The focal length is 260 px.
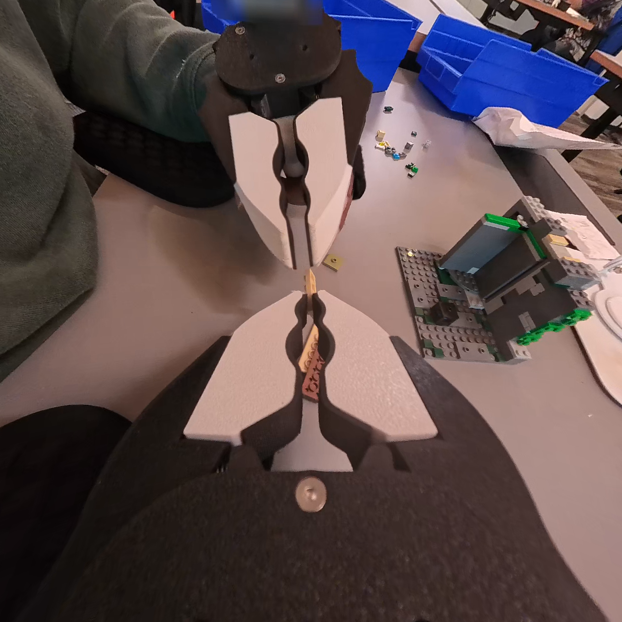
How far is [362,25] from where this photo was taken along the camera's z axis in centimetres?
37.1

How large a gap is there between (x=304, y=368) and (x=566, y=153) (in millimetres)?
2742

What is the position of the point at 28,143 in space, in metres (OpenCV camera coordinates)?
(-0.160, -0.095, 0.148)

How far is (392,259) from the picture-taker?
279mm

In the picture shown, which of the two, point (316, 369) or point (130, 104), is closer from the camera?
point (316, 369)

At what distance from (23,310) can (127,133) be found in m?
0.205

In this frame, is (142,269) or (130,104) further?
(130,104)

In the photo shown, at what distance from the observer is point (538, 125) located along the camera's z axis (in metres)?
0.479

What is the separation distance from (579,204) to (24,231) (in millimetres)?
721

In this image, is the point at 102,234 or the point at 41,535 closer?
the point at 41,535

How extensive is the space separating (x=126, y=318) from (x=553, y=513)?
12.96 inches

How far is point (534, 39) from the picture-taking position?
2.328 m

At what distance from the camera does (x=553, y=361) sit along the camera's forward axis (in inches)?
10.07

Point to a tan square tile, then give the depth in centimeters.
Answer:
(333, 262), 25.3 centimeters

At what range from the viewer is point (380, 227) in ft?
0.989

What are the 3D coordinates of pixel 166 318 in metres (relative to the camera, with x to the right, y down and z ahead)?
(-0.106, 0.005, 0.192)

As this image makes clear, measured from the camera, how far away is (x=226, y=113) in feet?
0.487

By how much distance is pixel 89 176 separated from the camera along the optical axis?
0.241m
